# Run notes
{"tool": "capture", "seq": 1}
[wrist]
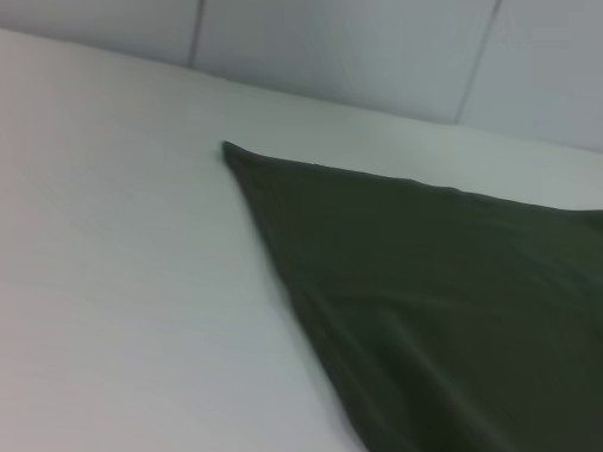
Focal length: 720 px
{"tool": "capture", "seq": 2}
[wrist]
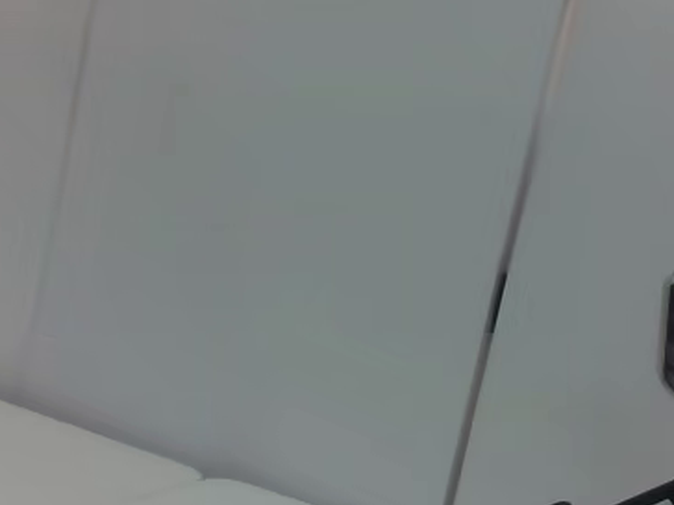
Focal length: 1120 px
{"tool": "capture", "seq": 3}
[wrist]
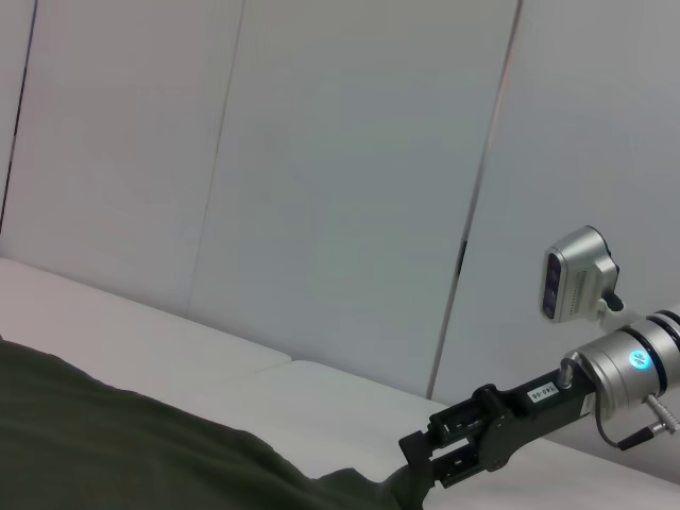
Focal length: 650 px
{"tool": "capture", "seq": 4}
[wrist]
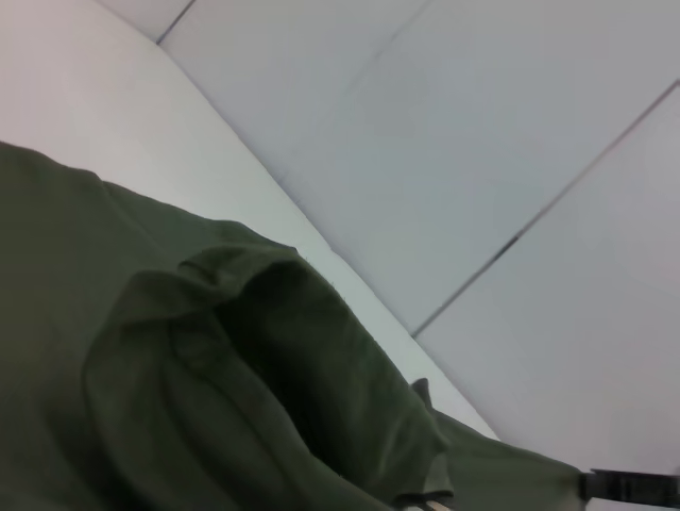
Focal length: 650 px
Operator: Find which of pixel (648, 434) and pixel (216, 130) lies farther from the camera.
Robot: pixel (216, 130)
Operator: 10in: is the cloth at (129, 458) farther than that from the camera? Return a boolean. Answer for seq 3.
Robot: true
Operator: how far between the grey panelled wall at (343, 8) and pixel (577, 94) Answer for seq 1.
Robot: ~15.9in
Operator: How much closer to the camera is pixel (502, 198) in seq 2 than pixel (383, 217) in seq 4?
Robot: 8.4in
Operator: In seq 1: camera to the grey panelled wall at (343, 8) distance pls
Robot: ~37.4in
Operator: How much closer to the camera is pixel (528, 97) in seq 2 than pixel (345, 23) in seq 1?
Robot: 5.9in
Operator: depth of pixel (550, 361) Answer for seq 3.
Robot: ~30.2in
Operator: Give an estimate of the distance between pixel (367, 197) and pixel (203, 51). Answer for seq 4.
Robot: ~18.2in
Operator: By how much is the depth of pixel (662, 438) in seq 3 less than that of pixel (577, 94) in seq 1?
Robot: 15.4in
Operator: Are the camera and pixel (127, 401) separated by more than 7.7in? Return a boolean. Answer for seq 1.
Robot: true
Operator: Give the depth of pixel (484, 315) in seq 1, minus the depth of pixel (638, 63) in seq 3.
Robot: -9.6in
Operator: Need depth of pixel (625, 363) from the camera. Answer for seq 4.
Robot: ~33.5in
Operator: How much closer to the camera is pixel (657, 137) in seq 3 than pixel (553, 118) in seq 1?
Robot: 15.7in
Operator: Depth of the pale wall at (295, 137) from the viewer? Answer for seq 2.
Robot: ~34.2in
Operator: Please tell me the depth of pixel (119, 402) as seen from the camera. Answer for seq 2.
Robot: ~36.2in
